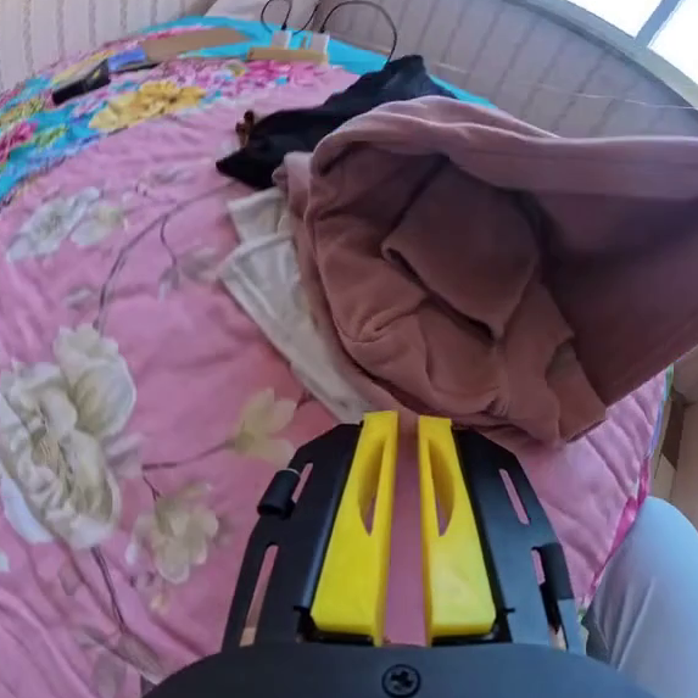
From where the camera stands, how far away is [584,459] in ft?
0.853

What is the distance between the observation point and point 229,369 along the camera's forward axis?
10.54 inches

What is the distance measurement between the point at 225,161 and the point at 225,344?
0.265m

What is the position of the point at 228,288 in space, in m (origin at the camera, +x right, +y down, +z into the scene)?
(-0.113, -0.058, 0.314)

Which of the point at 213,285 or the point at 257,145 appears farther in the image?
the point at 257,145

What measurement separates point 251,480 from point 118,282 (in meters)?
0.239

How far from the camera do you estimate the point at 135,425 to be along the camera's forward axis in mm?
231

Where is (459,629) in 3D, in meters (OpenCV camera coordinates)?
(0.020, 0.054, 0.049)

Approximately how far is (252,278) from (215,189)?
0.155 metres

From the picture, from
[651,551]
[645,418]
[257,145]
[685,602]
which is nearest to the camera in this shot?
[685,602]

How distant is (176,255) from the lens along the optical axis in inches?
12.80

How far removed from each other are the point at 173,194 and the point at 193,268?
131 mm

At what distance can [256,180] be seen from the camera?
39.2 centimetres

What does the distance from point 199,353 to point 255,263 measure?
10.9cm

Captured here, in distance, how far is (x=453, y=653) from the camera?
1.55 inches

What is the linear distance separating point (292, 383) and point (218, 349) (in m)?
0.071

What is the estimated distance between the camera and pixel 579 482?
9.72 inches

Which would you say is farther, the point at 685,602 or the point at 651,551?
the point at 651,551

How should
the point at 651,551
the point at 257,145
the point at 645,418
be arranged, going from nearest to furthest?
the point at 651,551 → the point at 645,418 → the point at 257,145

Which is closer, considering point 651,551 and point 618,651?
point 618,651

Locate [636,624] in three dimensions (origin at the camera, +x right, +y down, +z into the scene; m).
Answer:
(0.290, 0.277, 0.187)

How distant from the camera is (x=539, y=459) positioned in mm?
251

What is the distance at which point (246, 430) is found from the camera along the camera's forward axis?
9.37 inches
